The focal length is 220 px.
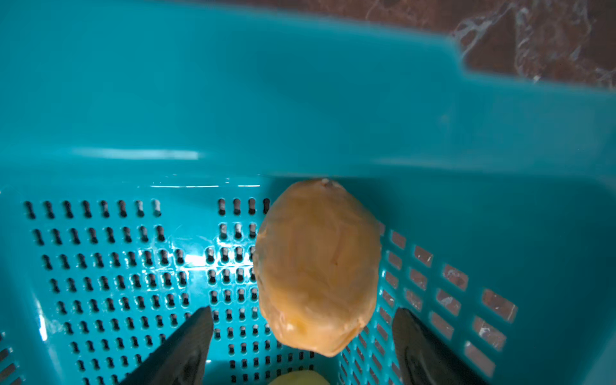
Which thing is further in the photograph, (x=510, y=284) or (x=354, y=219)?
(x=354, y=219)

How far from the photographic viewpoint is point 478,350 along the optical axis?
76mm

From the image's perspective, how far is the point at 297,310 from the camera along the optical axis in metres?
0.09

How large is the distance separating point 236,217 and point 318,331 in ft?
0.25

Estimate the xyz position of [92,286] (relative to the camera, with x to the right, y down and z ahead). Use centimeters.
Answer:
(-13.1, 5.4, 13.6)

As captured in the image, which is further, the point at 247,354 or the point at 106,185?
the point at 247,354

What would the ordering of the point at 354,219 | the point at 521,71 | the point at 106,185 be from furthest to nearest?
the point at 521,71, the point at 106,185, the point at 354,219

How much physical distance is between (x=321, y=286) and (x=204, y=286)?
0.10 metres

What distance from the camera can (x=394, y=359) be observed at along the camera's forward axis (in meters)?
0.11

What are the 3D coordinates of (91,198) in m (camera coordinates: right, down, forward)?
(-0.115, 0.002, 0.118)

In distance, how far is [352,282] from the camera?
0.09m

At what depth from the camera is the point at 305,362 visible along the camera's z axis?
17.5 centimetres

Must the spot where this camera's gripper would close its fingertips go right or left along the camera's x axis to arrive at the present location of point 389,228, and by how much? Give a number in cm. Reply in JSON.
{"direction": "right", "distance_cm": 4.5}

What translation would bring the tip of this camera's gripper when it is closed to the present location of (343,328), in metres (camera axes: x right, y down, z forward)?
(0.018, 0.004, 0.000)

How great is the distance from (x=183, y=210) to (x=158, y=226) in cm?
1.9

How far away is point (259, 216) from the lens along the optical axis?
0.447 ft

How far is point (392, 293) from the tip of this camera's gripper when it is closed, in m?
0.05

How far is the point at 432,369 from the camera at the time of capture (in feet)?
0.23

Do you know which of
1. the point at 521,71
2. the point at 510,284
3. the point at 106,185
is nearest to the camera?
the point at 510,284

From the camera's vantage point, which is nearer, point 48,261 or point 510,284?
point 510,284

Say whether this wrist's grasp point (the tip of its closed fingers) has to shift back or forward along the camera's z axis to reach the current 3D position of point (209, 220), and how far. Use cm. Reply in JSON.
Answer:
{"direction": "forward", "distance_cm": 3.7}

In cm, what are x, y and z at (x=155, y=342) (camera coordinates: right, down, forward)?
(-10.2, 9.7, 15.1)

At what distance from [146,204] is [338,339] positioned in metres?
0.12

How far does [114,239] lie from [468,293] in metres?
0.18

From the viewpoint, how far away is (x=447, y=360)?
2.54 inches

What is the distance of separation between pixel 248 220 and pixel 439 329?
4.24 inches

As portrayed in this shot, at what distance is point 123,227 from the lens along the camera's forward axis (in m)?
0.13
